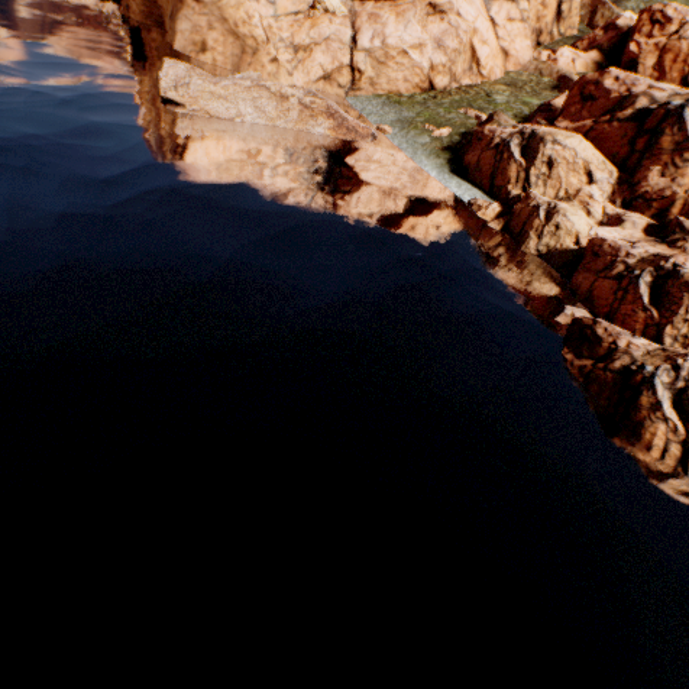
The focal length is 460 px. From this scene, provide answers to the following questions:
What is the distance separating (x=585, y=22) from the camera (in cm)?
5223

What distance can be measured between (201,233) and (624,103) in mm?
24151

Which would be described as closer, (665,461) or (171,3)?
(665,461)

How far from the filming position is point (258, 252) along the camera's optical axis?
1567 centimetres

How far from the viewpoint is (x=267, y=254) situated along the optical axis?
15.7 meters

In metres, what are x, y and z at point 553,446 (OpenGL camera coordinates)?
(5.37, -2.57, -11.62)

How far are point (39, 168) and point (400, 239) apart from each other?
43.0 feet

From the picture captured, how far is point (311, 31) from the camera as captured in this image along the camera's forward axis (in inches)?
1500

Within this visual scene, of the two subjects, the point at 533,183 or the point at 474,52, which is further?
the point at 474,52

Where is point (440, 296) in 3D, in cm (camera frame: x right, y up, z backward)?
(348, 177, -1617)

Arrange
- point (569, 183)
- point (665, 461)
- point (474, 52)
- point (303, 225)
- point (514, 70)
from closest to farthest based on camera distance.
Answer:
point (665, 461)
point (303, 225)
point (569, 183)
point (474, 52)
point (514, 70)

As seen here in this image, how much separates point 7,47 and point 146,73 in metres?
6.84

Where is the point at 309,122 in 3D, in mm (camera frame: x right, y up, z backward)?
(-2099, 13648, -27574)

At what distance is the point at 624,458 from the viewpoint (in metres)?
11.8

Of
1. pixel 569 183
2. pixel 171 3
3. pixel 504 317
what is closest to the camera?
pixel 504 317

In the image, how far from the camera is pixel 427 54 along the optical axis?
37153 millimetres

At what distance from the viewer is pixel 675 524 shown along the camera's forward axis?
34.4ft

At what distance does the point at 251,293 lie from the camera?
13.8 metres

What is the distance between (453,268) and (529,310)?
3.36 metres

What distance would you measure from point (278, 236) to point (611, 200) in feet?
56.7

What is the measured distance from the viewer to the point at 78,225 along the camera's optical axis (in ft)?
47.6

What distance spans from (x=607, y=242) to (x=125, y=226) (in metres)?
17.9
